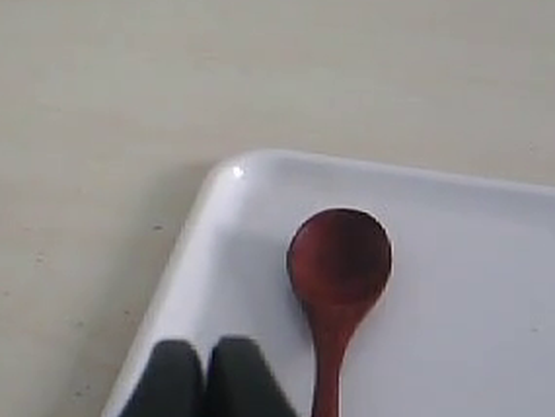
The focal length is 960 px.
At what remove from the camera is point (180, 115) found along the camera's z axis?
1.627 ft

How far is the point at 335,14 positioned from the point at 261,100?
109 millimetres

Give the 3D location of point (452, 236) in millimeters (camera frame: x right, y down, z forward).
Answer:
(76, 12, 425)

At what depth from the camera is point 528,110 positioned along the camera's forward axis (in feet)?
1.668

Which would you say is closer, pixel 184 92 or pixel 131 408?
pixel 131 408

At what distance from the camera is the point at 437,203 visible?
17.39 inches

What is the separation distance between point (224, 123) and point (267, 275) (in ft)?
0.386

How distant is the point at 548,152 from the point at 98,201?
0.719 ft

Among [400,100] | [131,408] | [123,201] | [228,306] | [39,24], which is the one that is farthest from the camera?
[39,24]

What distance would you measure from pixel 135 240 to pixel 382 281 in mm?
110

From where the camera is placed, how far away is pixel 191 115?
49.6 centimetres

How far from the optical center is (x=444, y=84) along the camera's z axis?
526mm

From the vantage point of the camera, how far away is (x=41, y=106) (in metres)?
0.501

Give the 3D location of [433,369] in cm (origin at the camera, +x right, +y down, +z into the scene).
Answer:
(5.8, 5.9, 36.7)

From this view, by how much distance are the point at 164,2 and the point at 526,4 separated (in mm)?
225

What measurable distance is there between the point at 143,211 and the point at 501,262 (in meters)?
0.158

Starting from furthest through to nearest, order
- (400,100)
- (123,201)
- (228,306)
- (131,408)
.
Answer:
(400,100)
(123,201)
(228,306)
(131,408)

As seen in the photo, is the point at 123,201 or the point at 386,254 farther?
the point at 123,201

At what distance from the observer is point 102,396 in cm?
35.0

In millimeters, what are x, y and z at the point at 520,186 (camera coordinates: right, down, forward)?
(109, -10, 441)

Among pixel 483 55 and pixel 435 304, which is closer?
pixel 435 304

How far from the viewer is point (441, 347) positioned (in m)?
0.375

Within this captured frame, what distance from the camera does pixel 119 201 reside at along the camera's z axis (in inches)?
17.26
